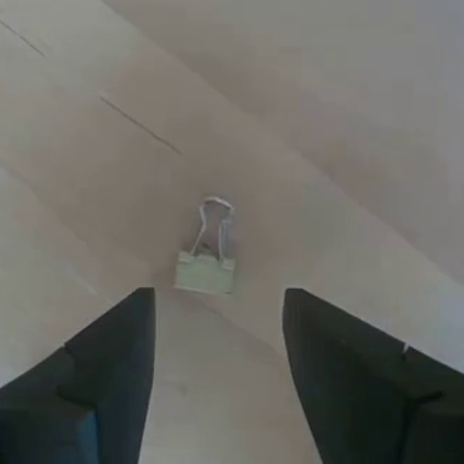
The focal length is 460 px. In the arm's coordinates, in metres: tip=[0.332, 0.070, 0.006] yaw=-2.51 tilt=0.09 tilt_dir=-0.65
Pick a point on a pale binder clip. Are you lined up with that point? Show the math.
Pale binder clip: at (207, 270)
Where the gripper would land: (230, 289)
Error right in the picture ~ -0.006 m
Error up in the picture ~ 0.006 m
Picture right, in the arm's axes = (cos(yaw), sin(yaw)) = (cos(-2.51), sin(-2.51)) = (-0.807, -0.590)
Picture up, in the arm's axes = (-sin(yaw), cos(yaw)) = (0.590, -0.807)
Move = error right * picture right + error up * picture up = -0.006 * (-0.807, -0.590) + 0.006 * (0.590, -0.807) = (0.008, -0.001) m
Target = tip + move = (0.332, 0.070) + (0.008, -0.001) = (0.340, 0.069) m
Length of the move = sqrt(0.008**2 + (-0.001)**2) = 0.008 m
Lined up (within 0.02 m)? 0.008 < 0.02, so yes
